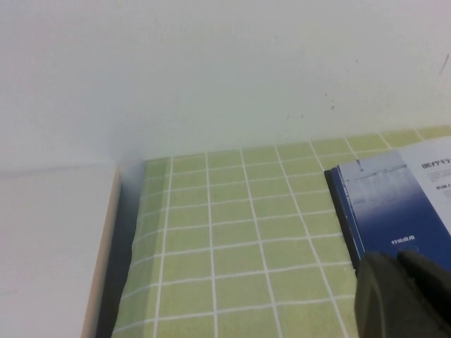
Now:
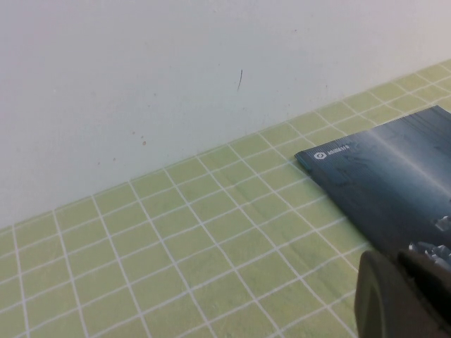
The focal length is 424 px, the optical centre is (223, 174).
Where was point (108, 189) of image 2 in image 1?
[289, 143]
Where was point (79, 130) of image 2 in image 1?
[281, 81]
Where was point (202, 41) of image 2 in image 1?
[418, 14]
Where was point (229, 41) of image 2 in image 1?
[445, 19]
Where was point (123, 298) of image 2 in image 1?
[294, 221]
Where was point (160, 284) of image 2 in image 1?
[329, 219]
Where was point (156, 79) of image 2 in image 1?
[362, 45]
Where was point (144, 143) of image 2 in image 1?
[333, 107]
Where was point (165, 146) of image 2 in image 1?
[351, 114]
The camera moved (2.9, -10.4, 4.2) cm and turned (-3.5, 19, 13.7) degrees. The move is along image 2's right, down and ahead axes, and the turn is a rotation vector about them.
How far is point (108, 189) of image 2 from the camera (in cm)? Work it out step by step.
In image 1: (289, 143)
Lens distortion: small
Corrected for the turn = (289, 143) rotated by (3.5, -19, -13.7) degrees = (136, 119)
Shift in y = 119 − 189 = -70 px
Pixels from centre = 119 − 174 = -55 px
Depth = (focal length × move down − pixels from centre × move ahead) ÷ shift = (424 × (-10.4) − (-55) × 4.2) ÷ (-70) = (-4409.6 − (-231)) ÷ (-70) = -4178.6 ÷ (-70) = 59.7 cm
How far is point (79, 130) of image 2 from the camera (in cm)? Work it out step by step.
In image 1: (281, 81)
Lens distortion: small
Corrected for the turn = (281, 81) rotated by (3.5, -19, -13.7) degrees = (112, 57)
Shift in y = 57 − 130 = -73 px
Pixels from centre = 57 − 174 = -117 px
Depth = (focal length × move down − pixels from centre × move ahead) ÷ shift = (424 × (-10.4) − (-117) × 4.2) ÷ (-73) = (-4409.6 − (-491.4)) ÷ (-73) = -3918.2 ÷ (-73) = 53.7 cm
